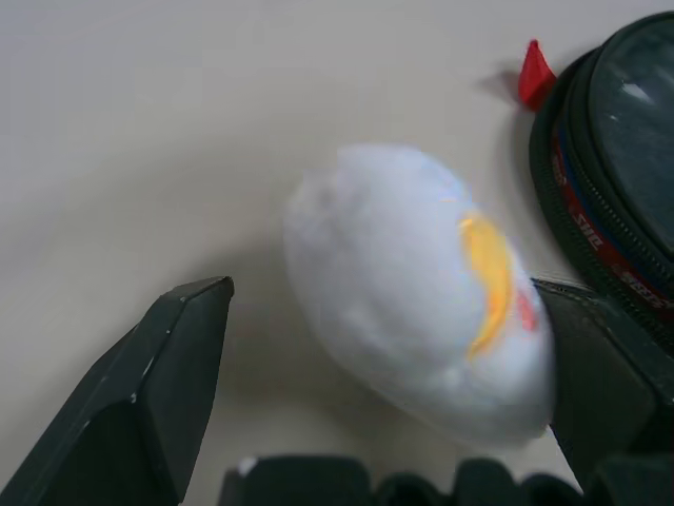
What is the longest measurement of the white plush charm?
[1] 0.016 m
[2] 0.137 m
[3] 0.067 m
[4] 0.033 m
[3] 0.067 m
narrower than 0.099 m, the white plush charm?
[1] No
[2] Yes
[2] Yes
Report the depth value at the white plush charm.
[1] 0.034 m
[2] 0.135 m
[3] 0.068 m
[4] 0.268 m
[3] 0.068 m
